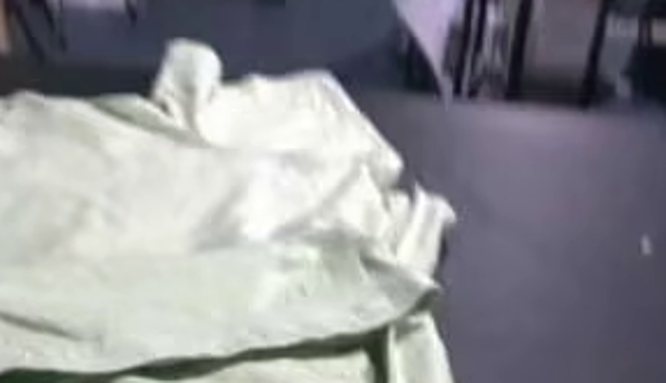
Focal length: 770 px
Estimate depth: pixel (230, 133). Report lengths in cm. Roughly 49.2 centimetres from the viewpoint.
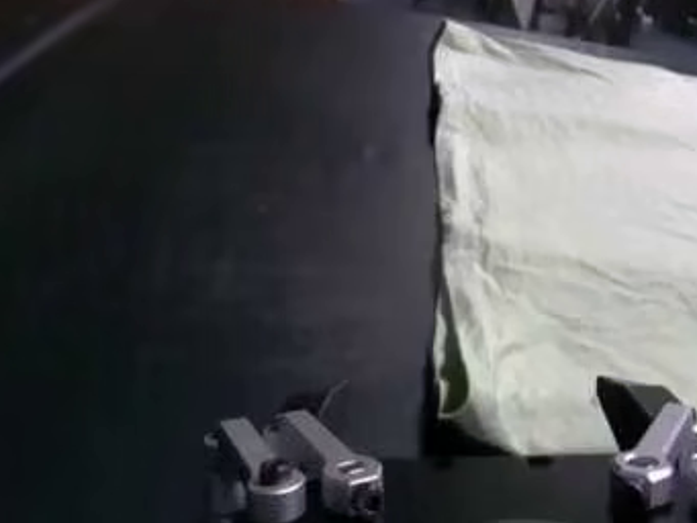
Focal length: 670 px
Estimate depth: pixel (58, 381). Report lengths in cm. Roughly 24.0 centimetres from the viewpoint.
